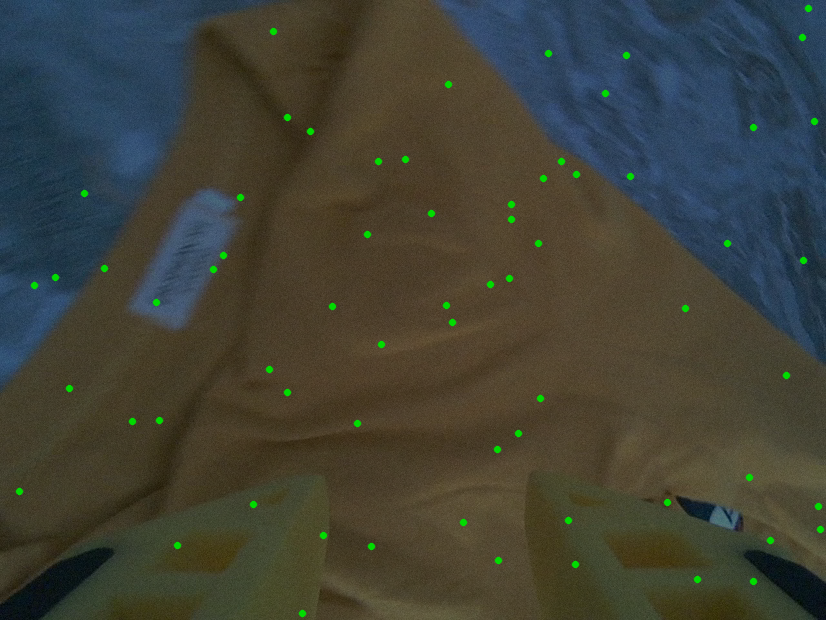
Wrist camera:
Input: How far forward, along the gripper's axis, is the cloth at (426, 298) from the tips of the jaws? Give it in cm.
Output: 10.6
